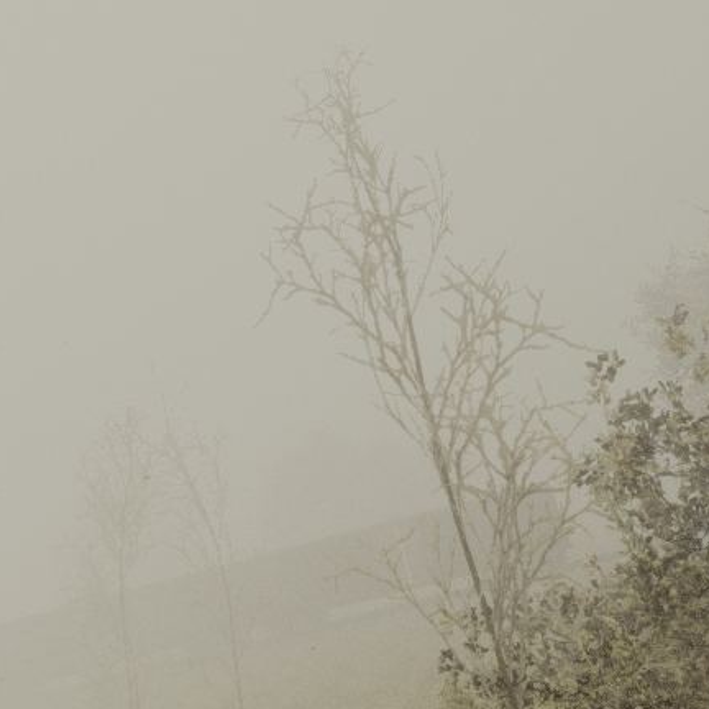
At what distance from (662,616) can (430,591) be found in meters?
30.6

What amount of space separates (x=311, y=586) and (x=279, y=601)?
2048 mm

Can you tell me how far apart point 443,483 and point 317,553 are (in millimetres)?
26093

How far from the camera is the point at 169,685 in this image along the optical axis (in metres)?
26.3

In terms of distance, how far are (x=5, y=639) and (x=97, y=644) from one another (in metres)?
5.48

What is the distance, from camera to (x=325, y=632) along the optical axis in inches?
1167

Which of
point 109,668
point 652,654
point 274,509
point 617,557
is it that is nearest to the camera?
point 652,654

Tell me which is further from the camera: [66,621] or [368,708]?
[66,621]

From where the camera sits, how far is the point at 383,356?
7162 mm

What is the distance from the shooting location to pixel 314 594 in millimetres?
30148

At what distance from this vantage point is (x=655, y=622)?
7.86 meters

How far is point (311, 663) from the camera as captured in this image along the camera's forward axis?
23.7 metres

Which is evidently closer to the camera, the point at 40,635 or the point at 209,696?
the point at 209,696

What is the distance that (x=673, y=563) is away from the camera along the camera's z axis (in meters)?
6.99

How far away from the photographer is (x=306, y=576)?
30.5 metres

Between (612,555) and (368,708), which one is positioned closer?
(368,708)

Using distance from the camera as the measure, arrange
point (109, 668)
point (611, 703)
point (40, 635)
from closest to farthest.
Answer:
point (611, 703) → point (109, 668) → point (40, 635)

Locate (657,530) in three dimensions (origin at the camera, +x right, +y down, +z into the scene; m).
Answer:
(4.61, 2.76, 8.15)

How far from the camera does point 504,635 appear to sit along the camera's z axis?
305 inches
